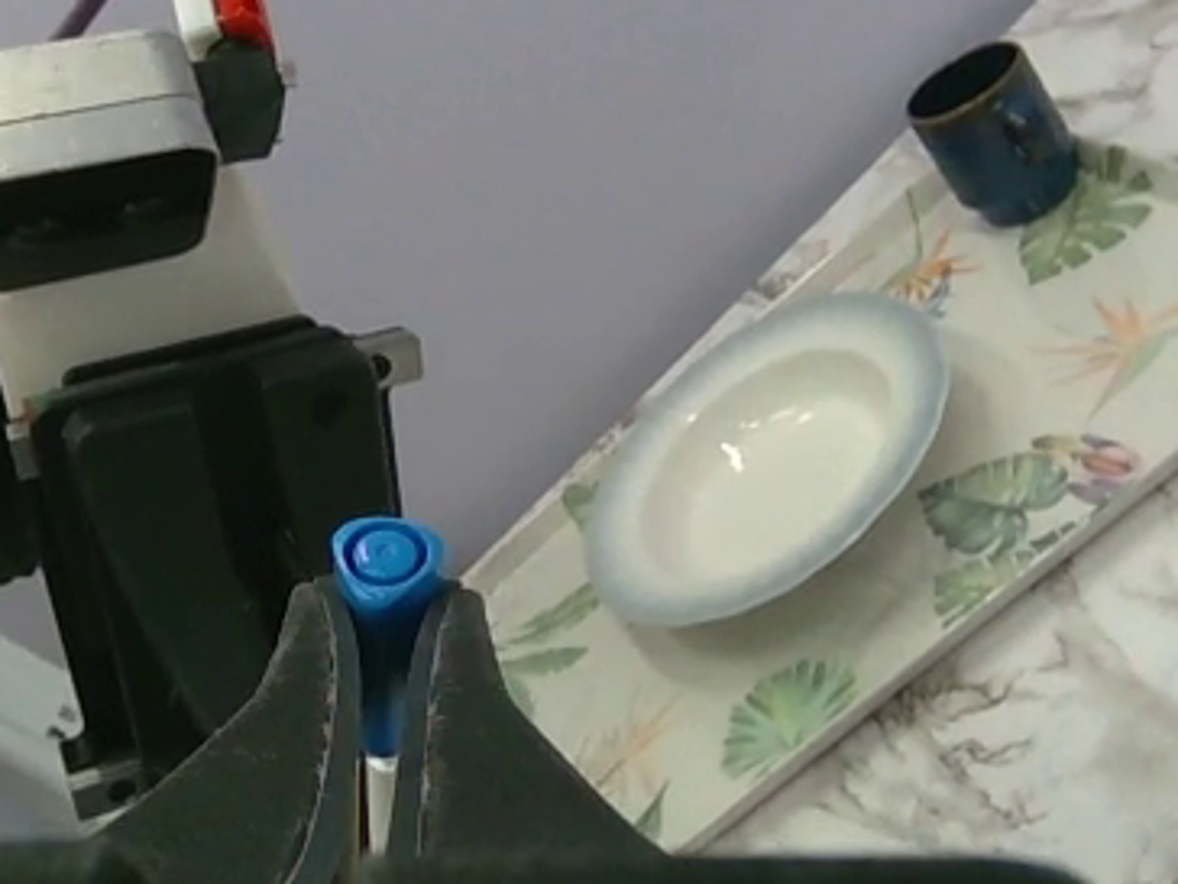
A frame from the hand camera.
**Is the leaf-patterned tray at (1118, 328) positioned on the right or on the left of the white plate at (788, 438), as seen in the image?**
right

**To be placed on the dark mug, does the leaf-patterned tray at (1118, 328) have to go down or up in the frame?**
up

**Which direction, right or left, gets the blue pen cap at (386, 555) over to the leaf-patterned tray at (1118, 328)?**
right

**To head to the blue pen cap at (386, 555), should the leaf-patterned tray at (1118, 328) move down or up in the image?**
down

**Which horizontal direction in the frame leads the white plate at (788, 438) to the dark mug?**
right

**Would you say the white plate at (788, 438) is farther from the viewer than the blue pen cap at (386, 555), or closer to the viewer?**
farther

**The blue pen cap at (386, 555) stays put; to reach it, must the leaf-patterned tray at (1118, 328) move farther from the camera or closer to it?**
closer

